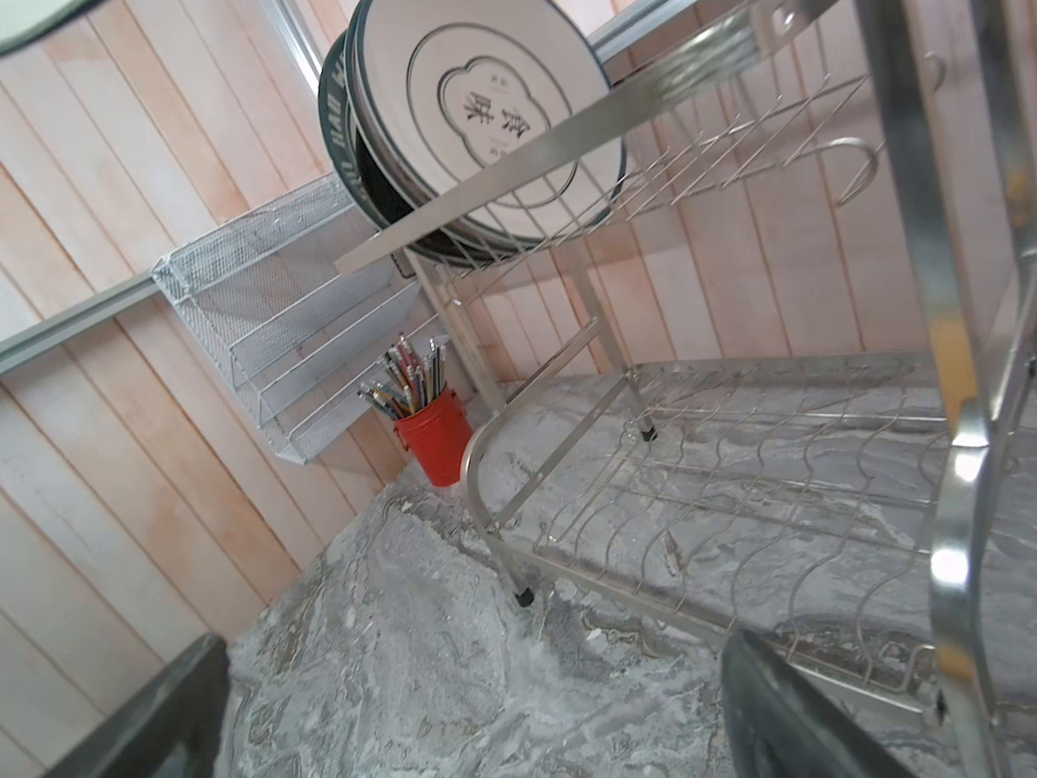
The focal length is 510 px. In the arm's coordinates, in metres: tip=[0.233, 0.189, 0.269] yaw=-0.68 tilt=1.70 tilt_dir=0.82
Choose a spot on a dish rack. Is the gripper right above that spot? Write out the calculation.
Dish rack: pixel (959, 398)
Going straight down, the gripper lands: below the image
Gap right in the image ≈ 0.174 m
Gap up in the image ≈ 0.110 m
Image right, in the arm's axes = (cos(yaw), sin(yaw)) = (cos(-0.68), sin(-0.68)) = (0.778, -0.629)
Image up, in the arm's axes = (-sin(yaw), cos(yaw)) = (0.629, 0.778)
Move = gap right * image right + gap up * image up = 0.174 * (0.778, -0.629) + 0.110 * (0.629, 0.778) = (0.205, -0.024) m
Goal = tip + move = (0.233, 0.189) + (0.205, -0.024) = (0.438, 0.165) m
Distance to move = sqrt(0.205^2 + (-0.024)^2) = 0.206 m
Lined up (within 0.02 m)? 0.206 >= 0.02, so no
